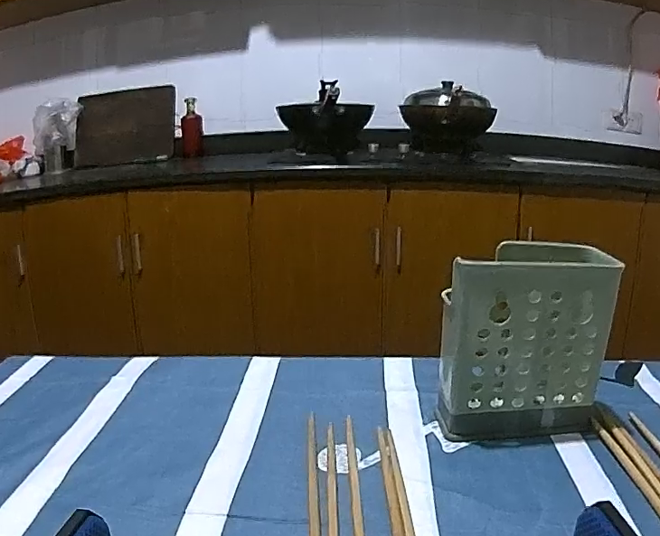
What is the depth value of the green holder near (531, 343)? I need it in metres. Roughly is fine.
=> 0.4
Please tell me the depth of point (626, 50) as seen from the camera. I need it in metres. Roughly is fine.
=> 1.9
How far is point (617, 208) from where the picture was taken? I need it in metres. Roughly is fine.
=> 1.5
